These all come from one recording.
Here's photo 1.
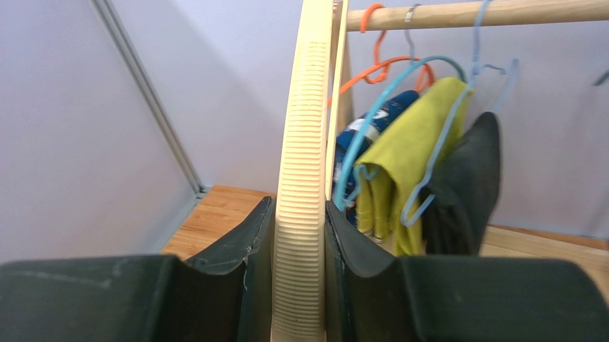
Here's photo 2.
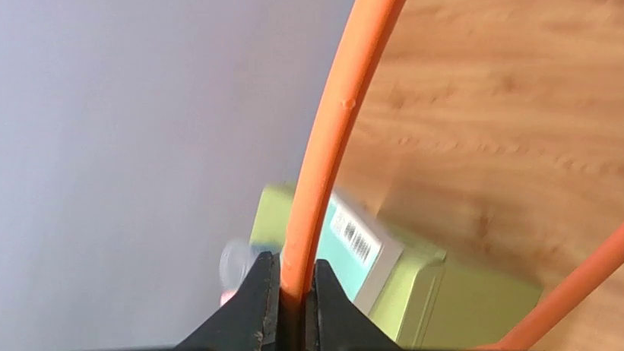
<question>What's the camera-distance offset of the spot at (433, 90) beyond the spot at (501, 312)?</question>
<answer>0.242 m</answer>
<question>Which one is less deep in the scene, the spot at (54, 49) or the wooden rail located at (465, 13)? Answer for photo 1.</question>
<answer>the wooden rail located at (465, 13)</answer>
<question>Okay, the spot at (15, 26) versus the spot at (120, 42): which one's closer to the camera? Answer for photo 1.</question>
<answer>the spot at (15, 26)</answer>
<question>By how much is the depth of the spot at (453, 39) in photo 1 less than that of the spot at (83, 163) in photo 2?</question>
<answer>0.147 m</answer>
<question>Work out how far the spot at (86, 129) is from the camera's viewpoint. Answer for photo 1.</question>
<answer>0.751 m</answer>
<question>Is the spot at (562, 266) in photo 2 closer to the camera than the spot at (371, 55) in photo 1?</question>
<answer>yes</answer>
